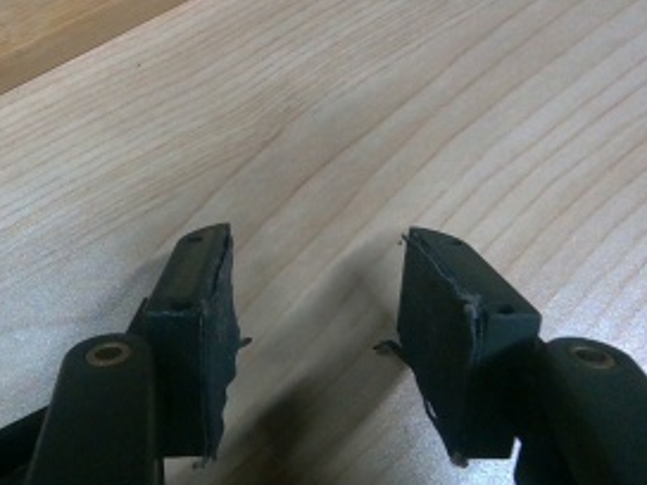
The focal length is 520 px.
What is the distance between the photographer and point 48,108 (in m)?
0.123

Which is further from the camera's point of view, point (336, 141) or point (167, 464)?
point (336, 141)

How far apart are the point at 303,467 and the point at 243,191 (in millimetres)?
62

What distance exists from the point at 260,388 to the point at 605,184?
0.098 metres

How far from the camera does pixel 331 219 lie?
0.400 ft

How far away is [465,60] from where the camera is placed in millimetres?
143

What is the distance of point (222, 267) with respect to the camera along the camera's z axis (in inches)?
3.31

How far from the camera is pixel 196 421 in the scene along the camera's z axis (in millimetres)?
73

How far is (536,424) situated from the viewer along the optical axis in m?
0.071

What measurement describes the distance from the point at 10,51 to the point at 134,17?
1.26 inches

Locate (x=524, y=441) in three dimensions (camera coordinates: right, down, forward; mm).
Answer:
(28, 28, 74)

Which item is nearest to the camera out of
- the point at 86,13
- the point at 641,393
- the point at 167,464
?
the point at 641,393

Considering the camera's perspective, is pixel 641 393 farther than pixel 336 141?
No

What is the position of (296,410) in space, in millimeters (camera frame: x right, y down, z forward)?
(-6, 35, 106)

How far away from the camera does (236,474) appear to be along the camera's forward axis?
0.100 metres

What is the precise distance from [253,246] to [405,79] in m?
0.061

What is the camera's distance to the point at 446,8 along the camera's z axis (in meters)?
0.149

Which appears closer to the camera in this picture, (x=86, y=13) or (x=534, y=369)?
(x=534, y=369)

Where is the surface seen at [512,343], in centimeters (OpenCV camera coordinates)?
(2.6, 1.4, 7.3)

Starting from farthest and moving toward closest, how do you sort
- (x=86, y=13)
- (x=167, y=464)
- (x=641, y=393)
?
(x=86, y=13), (x=167, y=464), (x=641, y=393)

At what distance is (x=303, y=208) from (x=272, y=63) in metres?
0.042

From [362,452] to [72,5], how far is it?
0.404 ft

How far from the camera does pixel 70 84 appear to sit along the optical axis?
0.413 feet
